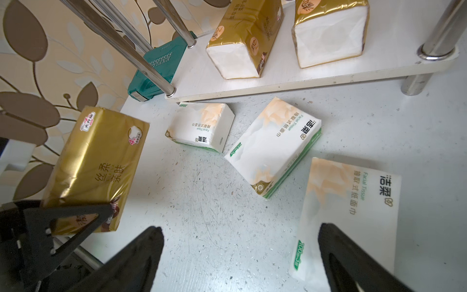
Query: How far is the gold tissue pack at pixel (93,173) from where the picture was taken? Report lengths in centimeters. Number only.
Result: 21.2
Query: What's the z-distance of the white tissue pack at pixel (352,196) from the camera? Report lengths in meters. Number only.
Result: 0.183
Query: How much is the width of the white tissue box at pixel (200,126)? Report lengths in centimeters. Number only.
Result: 8.9
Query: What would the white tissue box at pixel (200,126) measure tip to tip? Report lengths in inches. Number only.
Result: 5.3
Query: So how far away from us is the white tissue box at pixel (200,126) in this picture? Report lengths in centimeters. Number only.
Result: 33.2
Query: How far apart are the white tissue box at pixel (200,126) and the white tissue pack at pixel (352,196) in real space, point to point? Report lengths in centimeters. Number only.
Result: 26.8
